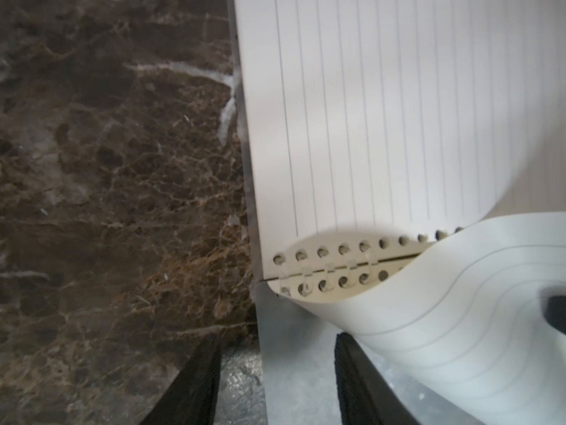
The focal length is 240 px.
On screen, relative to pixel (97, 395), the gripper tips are higher.
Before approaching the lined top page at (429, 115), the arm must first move 7.0 cm right and 7.5 cm up.
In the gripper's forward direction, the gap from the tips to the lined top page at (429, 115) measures 5.5 cm.
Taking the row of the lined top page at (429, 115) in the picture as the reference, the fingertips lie below it.
